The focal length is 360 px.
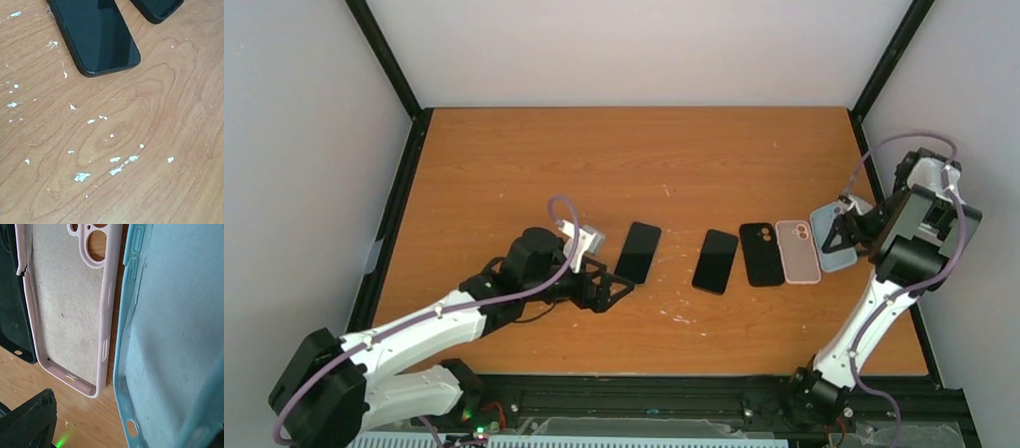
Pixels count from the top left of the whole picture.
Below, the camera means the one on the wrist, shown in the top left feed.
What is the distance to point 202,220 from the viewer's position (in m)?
0.309

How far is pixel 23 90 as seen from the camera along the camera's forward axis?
0.261 m

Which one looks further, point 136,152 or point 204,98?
point 204,98

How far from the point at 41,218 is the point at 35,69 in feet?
0.362

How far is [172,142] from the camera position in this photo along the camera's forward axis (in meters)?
0.325

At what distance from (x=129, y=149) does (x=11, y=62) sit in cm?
11.6

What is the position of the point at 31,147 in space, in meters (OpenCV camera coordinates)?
(-0.056, 0.024, 0.247)

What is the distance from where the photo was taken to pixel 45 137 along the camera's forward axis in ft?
0.841

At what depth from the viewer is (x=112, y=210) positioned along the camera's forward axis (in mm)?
263

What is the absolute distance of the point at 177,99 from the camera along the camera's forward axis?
35.3 centimetres

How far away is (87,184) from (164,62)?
163 mm

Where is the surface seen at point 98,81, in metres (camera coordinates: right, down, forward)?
(-0.012, -0.027, 0.304)

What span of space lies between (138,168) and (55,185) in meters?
0.075

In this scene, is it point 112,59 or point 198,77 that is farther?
point 198,77

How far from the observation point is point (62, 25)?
29.9 centimetres

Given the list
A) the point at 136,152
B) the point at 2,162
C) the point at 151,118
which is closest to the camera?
the point at 2,162

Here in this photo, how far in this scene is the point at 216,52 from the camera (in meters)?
0.427

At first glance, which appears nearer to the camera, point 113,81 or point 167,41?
point 113,81

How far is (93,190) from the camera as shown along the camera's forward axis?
261mm

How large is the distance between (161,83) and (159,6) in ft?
0.317

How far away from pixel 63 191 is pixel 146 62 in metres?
0.159

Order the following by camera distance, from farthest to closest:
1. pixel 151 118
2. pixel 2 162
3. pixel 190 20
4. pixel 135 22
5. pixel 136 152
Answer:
1. pixel 190 20
2. pixel 135 22
3. pixel 151 118
4. pixel 136 152
5. pixel 2 162

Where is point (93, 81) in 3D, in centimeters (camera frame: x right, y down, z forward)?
(-1.5, -2.6, 30.2)
